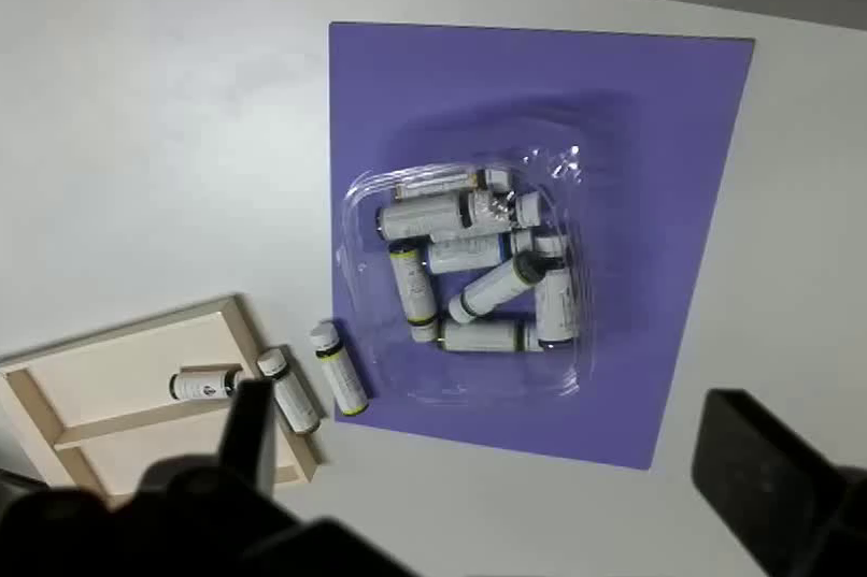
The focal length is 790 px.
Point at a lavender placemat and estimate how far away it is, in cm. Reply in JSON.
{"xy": [661, 149], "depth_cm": 50.9}
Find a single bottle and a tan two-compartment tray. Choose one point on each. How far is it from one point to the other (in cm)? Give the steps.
Single bottle: pixel (339, 370), depth ≈ 63.6 cm
Tan two-compartment tray: pixel (114, 363), depth ≈ 72.5 cm
Gap across the image ≈ 20.7 cm
Depth gap = 72.5 - 63.6 = 8.9 cm
Total distance = sqrt(gap across the image^2 + depth gap^2) = sqrt(20.7^2 + 8.9^2) = 22.5 cm
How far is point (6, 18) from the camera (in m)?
0.585
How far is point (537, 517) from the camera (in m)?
0.688
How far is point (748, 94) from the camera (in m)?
0.481
